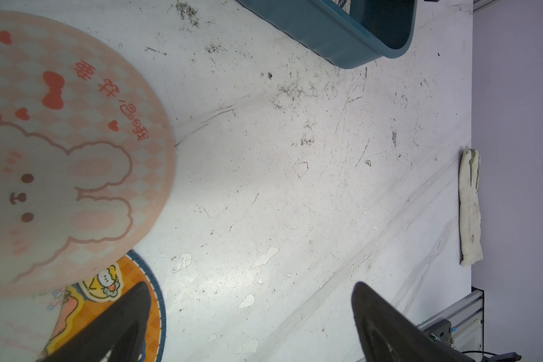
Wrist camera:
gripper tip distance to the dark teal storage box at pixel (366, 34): 23.7 centimeters
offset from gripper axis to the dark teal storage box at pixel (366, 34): right: 10.9 centimeters / up: 11.6 centimeters
